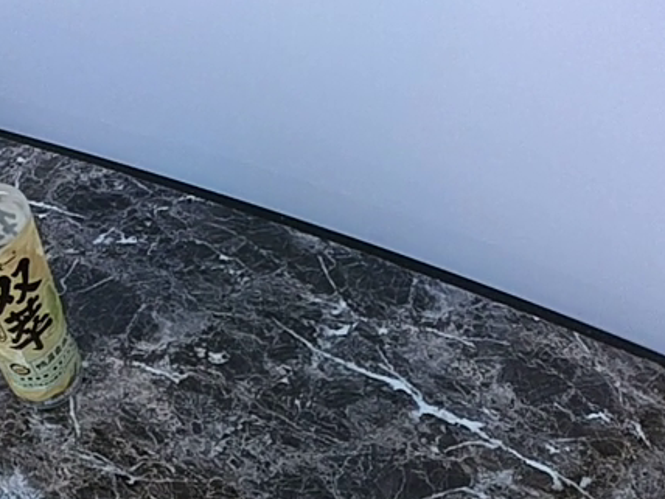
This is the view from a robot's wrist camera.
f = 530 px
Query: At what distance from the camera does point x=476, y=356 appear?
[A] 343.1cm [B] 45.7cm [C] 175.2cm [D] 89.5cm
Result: B
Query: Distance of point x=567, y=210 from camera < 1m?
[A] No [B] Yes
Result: B
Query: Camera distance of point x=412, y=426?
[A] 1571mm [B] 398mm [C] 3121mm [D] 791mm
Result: B
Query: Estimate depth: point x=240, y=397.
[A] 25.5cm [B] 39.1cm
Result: B
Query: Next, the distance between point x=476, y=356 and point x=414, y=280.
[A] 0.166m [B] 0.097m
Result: B
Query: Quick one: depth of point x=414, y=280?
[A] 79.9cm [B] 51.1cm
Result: B
